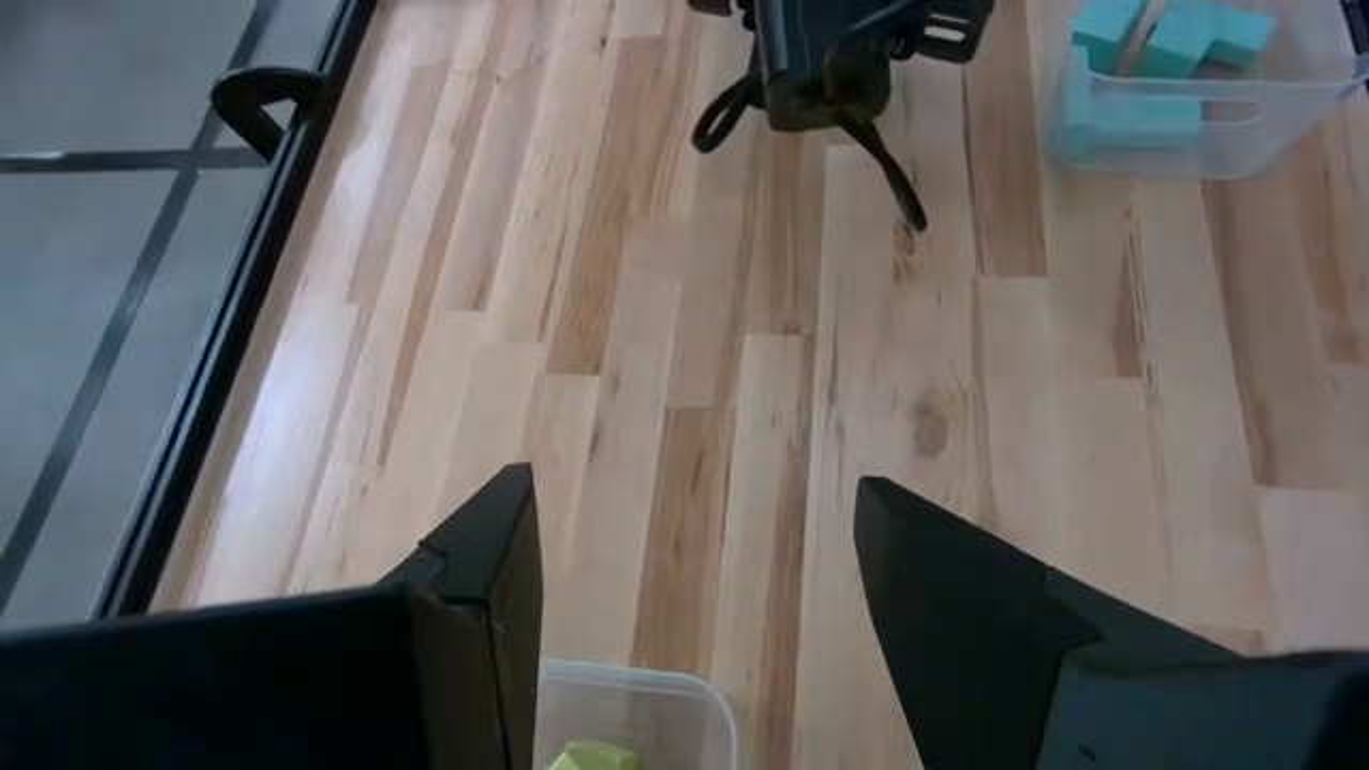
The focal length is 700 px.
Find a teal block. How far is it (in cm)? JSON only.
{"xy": [1186, 31], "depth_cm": 41.5}
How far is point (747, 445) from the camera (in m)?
0.404
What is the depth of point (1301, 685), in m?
0.037
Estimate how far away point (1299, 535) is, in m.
0.332
